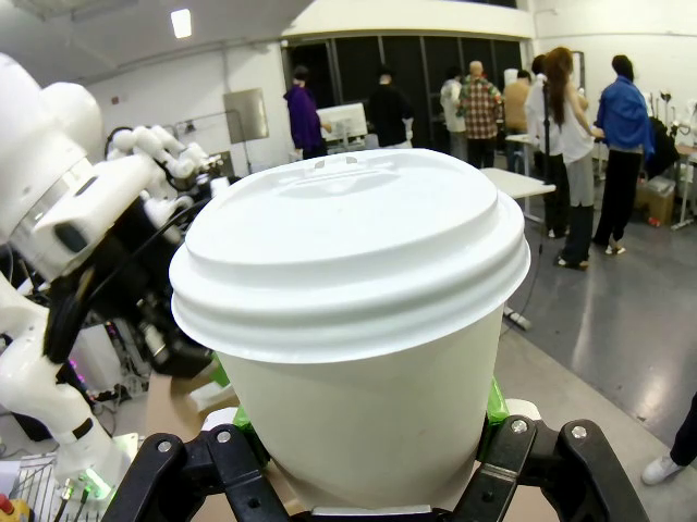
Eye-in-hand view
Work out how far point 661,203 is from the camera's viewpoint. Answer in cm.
324.3cm
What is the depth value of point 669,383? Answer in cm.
151.7cm
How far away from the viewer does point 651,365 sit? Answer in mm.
1670mm
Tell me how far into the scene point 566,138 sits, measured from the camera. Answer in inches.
97.6in
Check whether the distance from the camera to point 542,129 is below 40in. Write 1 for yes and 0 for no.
0
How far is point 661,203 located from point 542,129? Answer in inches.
78.5in
